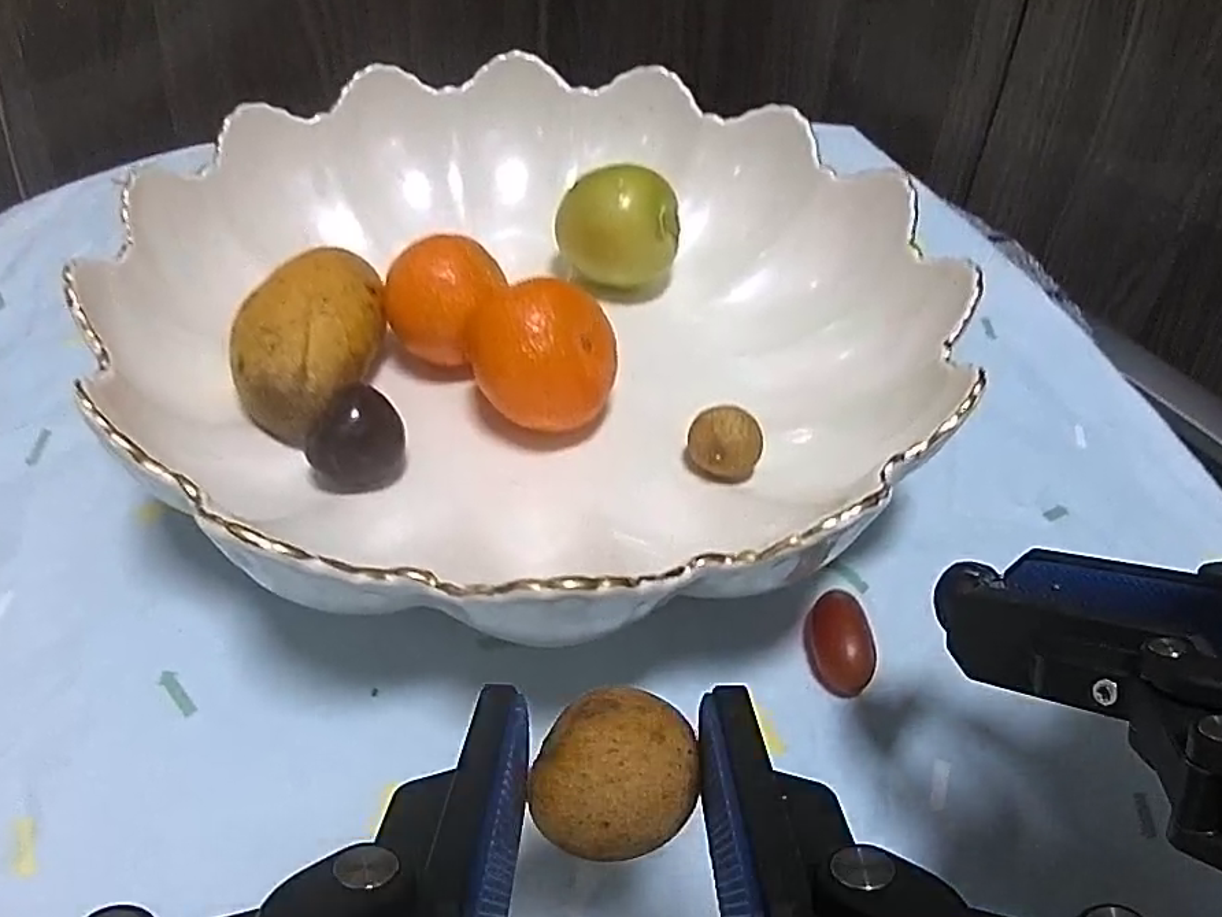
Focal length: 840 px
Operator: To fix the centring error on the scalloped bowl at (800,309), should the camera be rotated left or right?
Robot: right
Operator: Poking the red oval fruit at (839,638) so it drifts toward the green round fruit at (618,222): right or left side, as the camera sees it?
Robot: right
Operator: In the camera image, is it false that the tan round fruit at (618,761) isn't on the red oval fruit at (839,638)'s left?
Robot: yes
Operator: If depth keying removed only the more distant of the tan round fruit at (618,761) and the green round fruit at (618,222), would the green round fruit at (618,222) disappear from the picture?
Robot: yes
